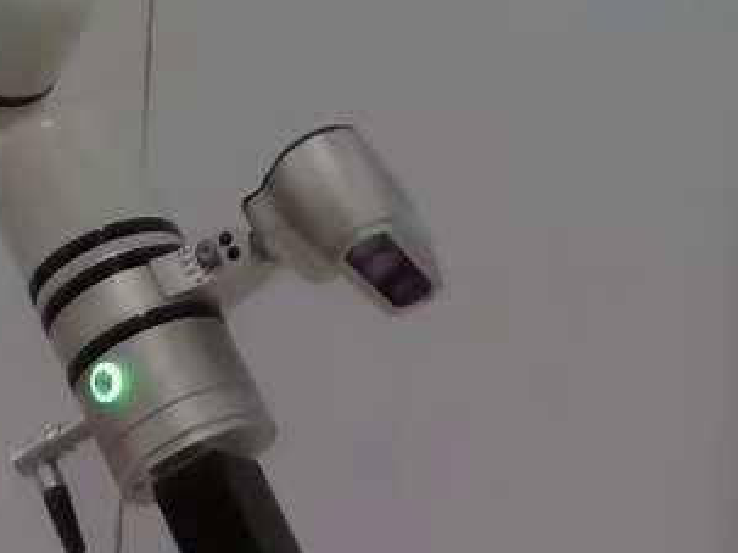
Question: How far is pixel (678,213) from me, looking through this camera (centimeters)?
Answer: Roughly 80.1 centimeters from the viewpoint.

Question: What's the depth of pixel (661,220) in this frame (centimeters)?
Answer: It's 79.9 centimeters away.

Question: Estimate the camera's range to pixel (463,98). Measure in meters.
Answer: I'd estimate 0.765 meters.

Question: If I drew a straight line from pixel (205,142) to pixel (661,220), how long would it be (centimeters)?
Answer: Estimated: 25.1 centimeters.

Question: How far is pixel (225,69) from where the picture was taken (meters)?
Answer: 0.732 meters.

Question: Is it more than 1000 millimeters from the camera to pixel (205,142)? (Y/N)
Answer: N.

